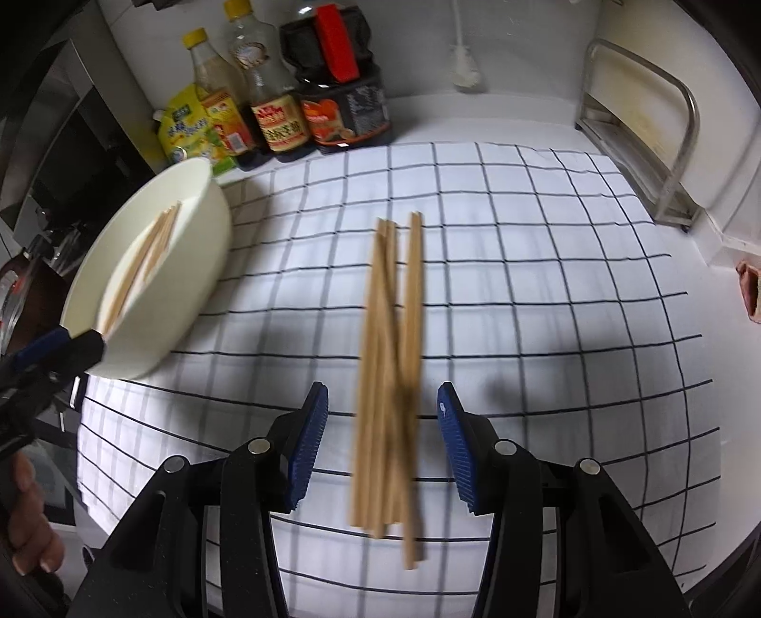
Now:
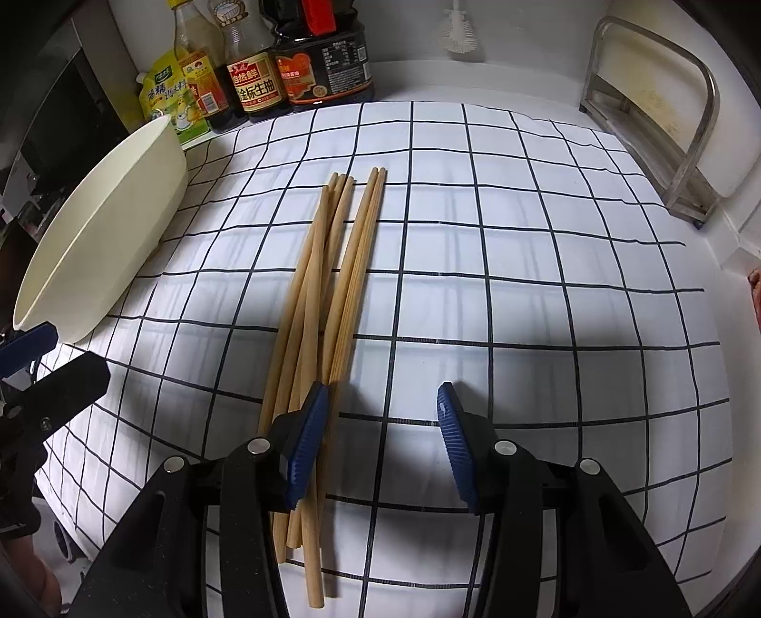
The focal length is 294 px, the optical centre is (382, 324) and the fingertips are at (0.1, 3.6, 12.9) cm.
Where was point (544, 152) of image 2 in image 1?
[549, 185]
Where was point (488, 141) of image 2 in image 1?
[502, 180]
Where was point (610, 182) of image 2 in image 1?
[606, 207]
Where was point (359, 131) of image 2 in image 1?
[391, 176]
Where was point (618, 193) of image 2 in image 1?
[612, 216]
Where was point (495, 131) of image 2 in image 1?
[507, 169]
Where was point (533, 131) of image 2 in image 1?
[539, 165]
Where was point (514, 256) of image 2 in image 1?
[532, 285]
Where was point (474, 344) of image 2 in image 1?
[509, 356]
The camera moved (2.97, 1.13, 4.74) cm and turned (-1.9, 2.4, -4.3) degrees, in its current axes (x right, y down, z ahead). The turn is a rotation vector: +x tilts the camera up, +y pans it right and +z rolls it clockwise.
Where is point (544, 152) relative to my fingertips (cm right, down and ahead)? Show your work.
In image 1: (549, 185)
Lens distortion: too large to triangulate
Depth by eye ~ 18.5 cm
Right of the camera ~ 13.5 cm
Down from the camera ~ -14.3 cm
Offset = (right, down, depth) - fingertips = (13.5, -14.3, 18.5) - (0.1, 3.6, 12.9) = (13.4, -17.9, 5.6) cm
If I closed now, would that point be between the fingertips? no
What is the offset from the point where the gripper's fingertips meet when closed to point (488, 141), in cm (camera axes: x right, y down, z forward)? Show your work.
In image 1: (502, 180)
Lens distortion: too large to triangulate
Depth by eye ~ 19.3 cm
Right of the camera ~ 8.6 cm
Down from the camera ~ -14.9 cm
Offset = (right, down, depth) - fingertips = (8.6, -14.9, 19.3) - (0.1, 3.6, 12.9) = (8.5, -18.5, 6.4) cm
If I closed now, would that point be between the fingertips? no
